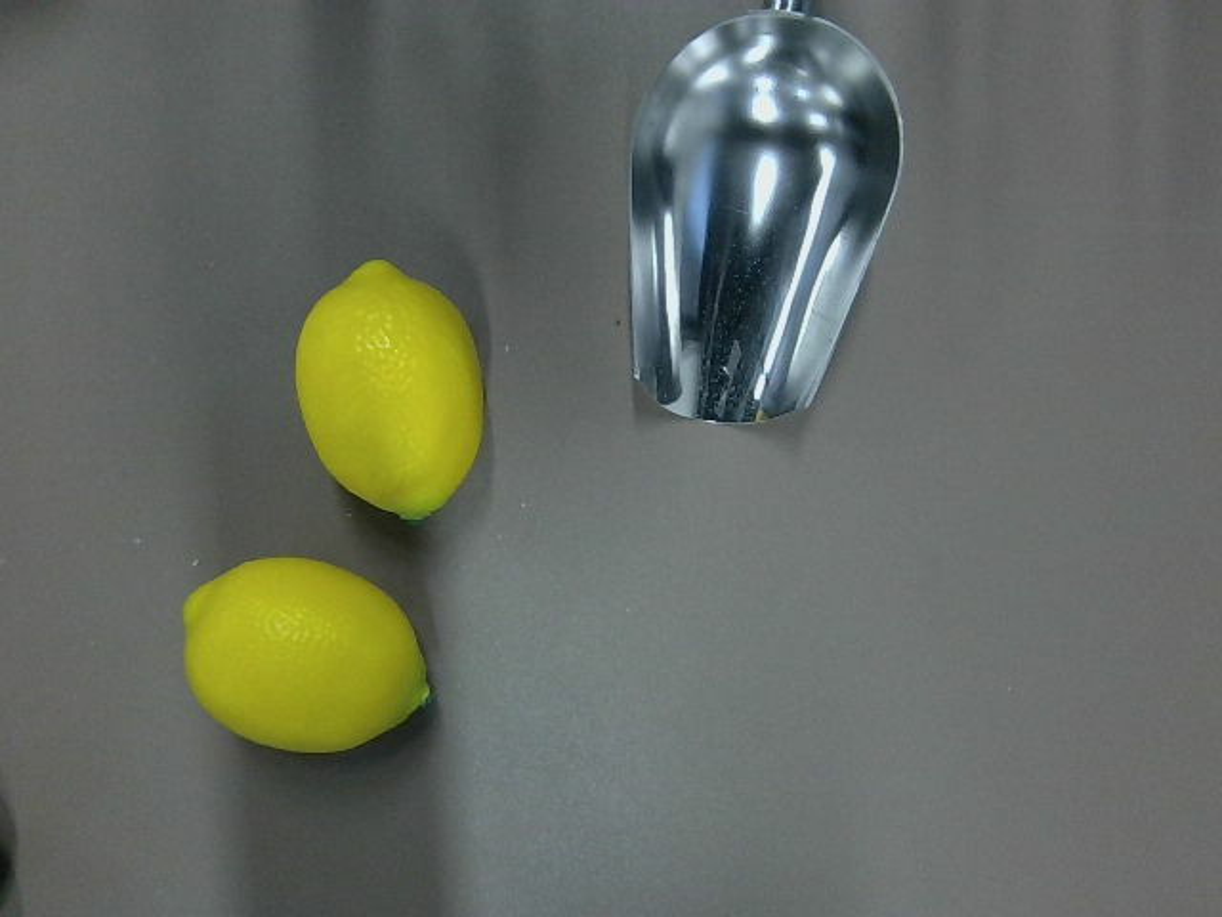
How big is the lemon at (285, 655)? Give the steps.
Real size ≈ 8.2 cm
Edge pixels: (186, 655), (421, 655)
Apparent size = 421 - 186 = 235 px
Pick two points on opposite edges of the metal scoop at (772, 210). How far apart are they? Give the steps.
Real size ≈ 9.3 cm
Edge pixels: (633, 207), (885, 214)
Apparent size = √((885 - 633)² + (214 - 207)²) = 252 px
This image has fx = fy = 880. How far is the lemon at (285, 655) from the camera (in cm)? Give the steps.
Distance = focal length · real size / apparent size = 880 · 8.2 / 235 = 30.7 cm
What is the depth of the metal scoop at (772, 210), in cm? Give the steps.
Distance = focal length · real size / apparent size = 880 · 9.3 / 252 = 32.5 cm
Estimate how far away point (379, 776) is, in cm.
37.2
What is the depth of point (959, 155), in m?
0.359
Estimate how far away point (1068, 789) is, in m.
0.383
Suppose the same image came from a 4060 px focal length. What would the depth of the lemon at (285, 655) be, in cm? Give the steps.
Distance = focal length · real size / apparent size = 4060 · 8.2 / 235 = 141.7 cm
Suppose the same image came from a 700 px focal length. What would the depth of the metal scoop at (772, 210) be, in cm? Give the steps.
Distance = focal length · real size / apparent size = 700 · 9.3 / 252 = 25.8 cm
